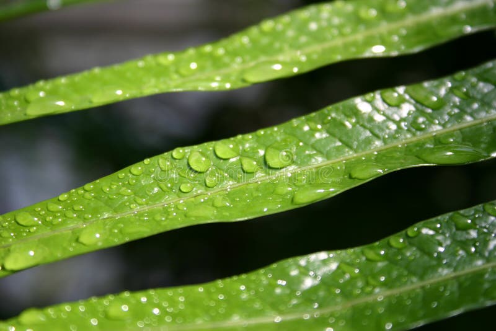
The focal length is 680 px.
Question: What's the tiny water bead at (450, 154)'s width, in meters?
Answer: Probably around 0.003 meters.

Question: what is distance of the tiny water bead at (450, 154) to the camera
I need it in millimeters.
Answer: It's 118 millimeters away.

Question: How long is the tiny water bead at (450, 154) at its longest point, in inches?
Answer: I'd guess 0.5 inches.

